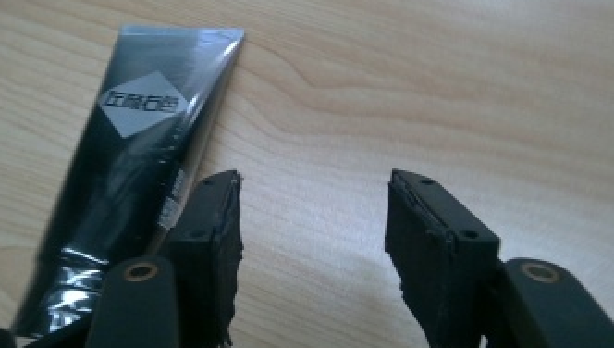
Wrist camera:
sensor-to-point at column 603, row 285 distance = 14.1 cm
the point at column 328, row 330 camera depth = 14.0 cm
the tube at column 139, row 160 depth estimate = 14.2 cm
farther-by the point at column 466, row 99 vs the point at column 609, row 345 = 11.7 cm
the point at column 63, row 147 distance from lens = 17.5 cm
the point at column 163, row 84 z-depth = 16.3 cm
